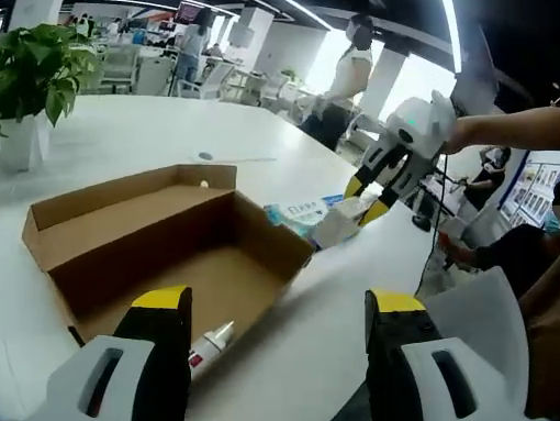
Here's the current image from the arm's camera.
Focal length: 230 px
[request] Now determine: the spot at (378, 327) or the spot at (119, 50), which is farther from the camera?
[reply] the spot at (119, 50)
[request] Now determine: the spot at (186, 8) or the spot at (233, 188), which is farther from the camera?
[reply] the spot at (186, 8)
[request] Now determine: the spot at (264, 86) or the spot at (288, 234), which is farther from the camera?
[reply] the spot at (264, 86)
